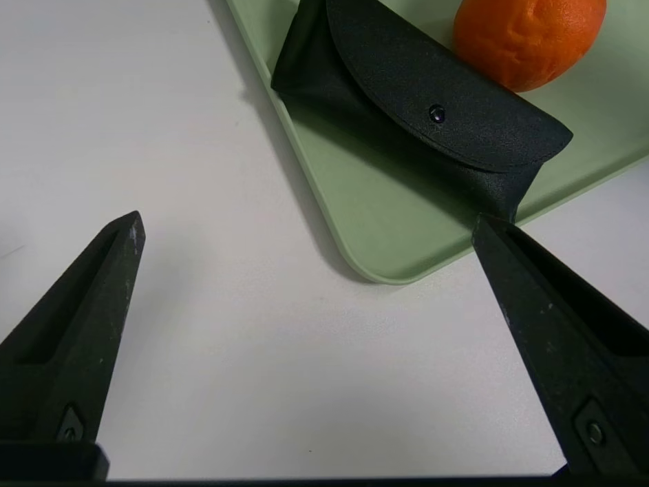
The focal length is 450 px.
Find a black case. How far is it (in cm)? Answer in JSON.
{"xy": [366, 69], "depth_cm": 22.2}
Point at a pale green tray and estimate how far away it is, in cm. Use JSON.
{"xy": [632, 97], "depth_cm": 32.9}
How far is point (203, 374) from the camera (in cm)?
21.6
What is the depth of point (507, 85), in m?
0.259
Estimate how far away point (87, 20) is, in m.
0.232
